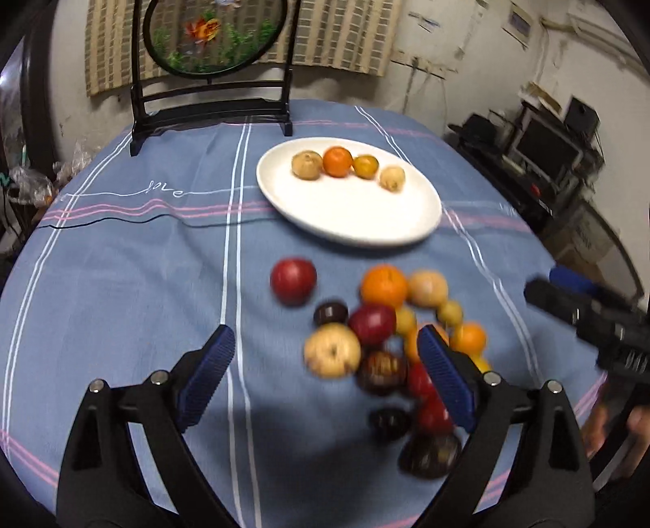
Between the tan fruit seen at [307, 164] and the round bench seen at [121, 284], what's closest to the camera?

round bench

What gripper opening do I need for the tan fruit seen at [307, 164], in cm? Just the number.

4.3

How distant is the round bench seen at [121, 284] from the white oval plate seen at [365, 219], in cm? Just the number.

29.4

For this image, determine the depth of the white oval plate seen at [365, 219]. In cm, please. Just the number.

30.8

